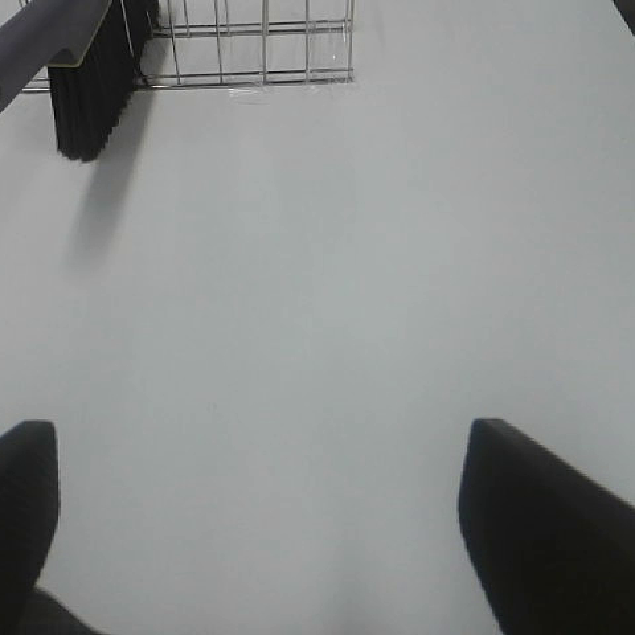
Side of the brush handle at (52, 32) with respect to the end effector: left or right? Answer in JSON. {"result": "left"}
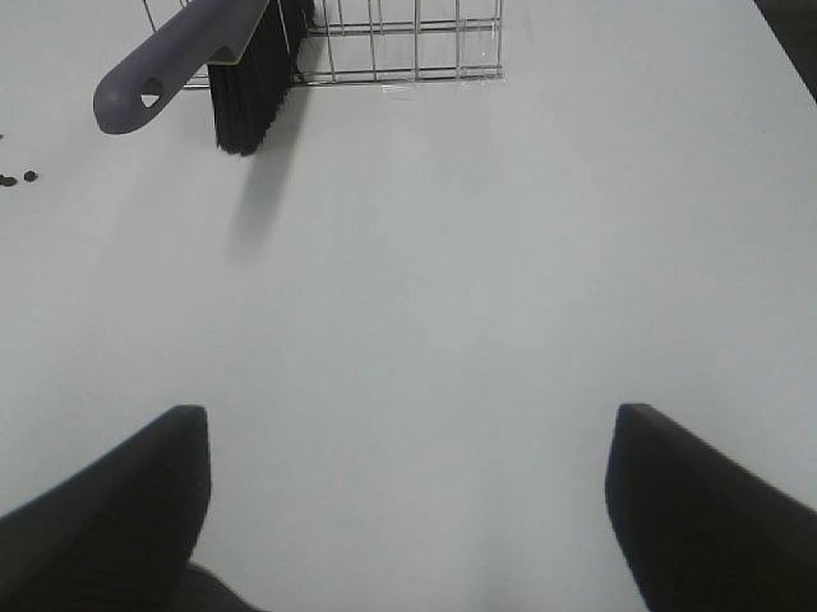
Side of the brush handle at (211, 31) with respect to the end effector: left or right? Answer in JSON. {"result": "left"}
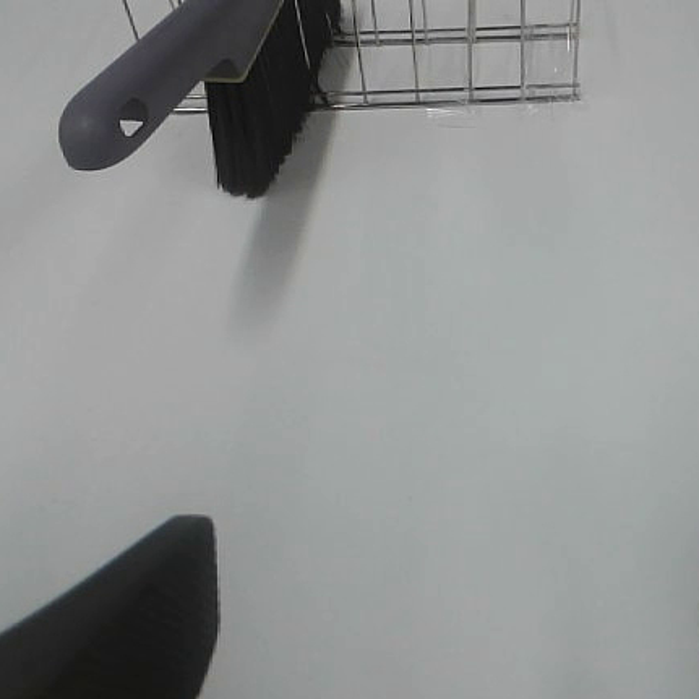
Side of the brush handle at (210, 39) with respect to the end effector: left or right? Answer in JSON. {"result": "left"}
